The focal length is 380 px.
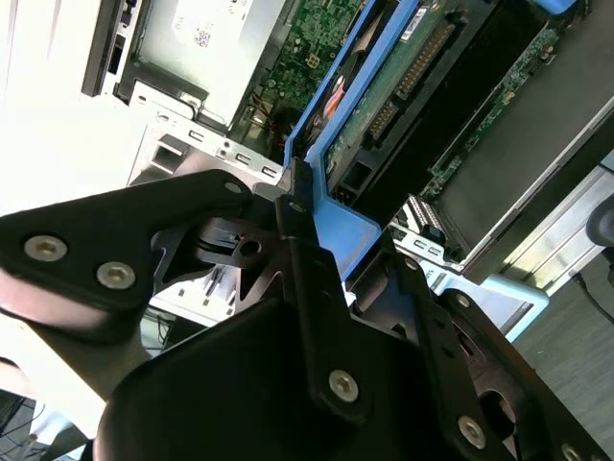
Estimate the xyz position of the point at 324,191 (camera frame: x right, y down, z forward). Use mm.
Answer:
(7, -13, 133)

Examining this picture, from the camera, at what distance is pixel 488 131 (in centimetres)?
42.7

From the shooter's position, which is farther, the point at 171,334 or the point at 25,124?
the point at 171,334

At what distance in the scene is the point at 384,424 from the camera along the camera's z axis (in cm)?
6.9

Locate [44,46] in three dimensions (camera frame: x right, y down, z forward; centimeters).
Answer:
(-28.2, -19.6, 40.5)

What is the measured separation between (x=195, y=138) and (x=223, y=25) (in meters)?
0.08

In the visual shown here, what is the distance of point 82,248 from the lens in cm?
6.9

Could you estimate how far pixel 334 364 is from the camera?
0.07 meters

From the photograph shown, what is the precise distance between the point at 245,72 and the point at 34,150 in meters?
0.35

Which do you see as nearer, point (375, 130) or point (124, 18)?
point (375, 130)

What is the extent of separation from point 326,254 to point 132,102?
234 mm

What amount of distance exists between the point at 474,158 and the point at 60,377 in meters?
0.44

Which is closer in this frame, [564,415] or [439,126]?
[564,415]

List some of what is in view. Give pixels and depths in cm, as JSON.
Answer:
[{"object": "disk", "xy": [413, 86], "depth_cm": 11.9}]

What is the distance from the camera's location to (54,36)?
1.311 feet

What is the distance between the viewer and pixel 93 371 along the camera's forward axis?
63mm

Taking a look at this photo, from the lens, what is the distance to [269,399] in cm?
6.4

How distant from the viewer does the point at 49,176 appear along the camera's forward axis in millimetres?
483
